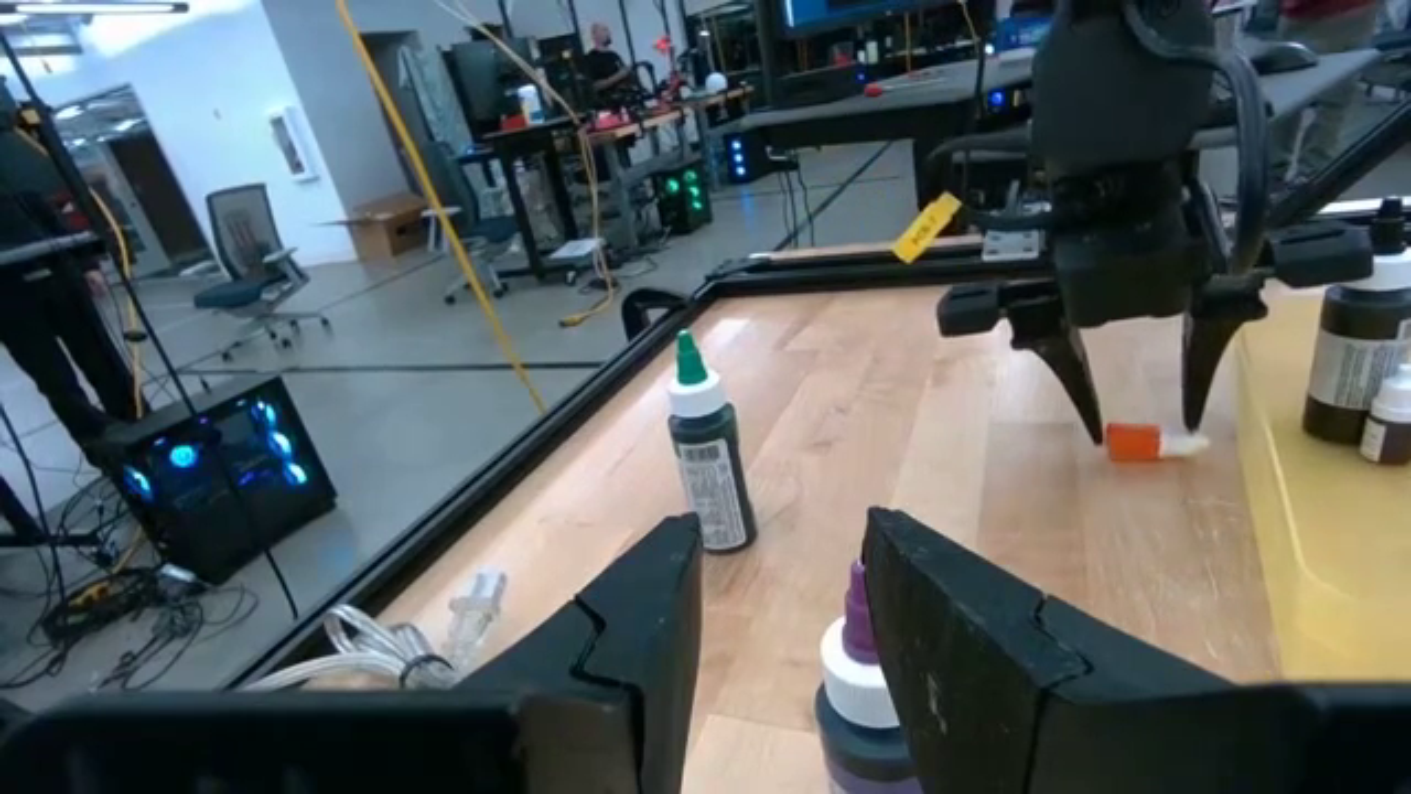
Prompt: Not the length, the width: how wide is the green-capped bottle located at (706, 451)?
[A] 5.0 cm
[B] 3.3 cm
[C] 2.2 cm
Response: B

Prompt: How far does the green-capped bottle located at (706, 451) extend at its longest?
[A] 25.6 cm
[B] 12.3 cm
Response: B

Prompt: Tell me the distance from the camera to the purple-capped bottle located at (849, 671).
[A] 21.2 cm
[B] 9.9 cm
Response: A

